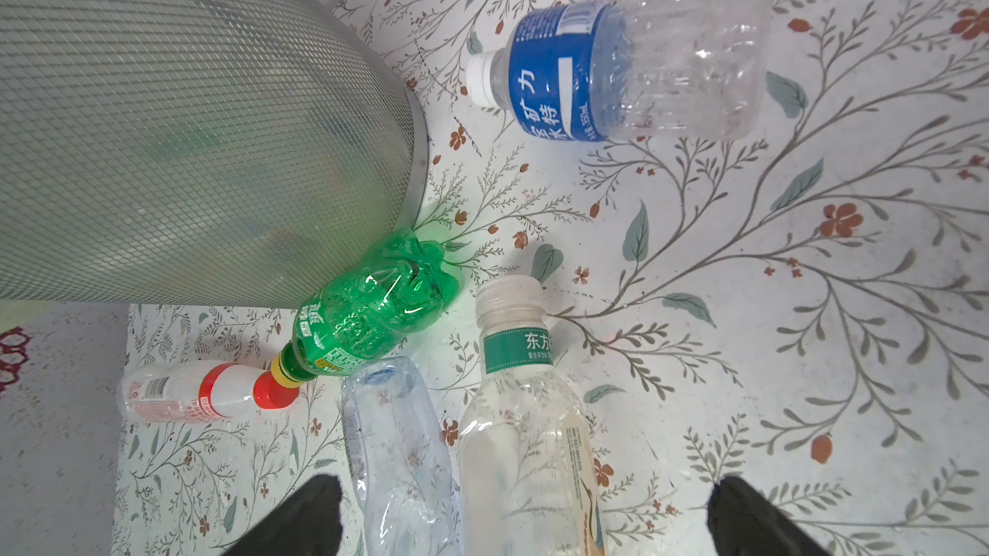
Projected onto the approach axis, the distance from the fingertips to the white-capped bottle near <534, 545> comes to 4 cm.
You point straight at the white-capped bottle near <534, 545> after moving 0 cm to the right and 8 cm down.
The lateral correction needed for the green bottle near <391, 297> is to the left.
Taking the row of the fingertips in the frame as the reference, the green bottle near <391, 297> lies above it.
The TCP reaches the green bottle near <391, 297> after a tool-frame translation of 9 cm to the left, 3 cm down and 15 cm forward.
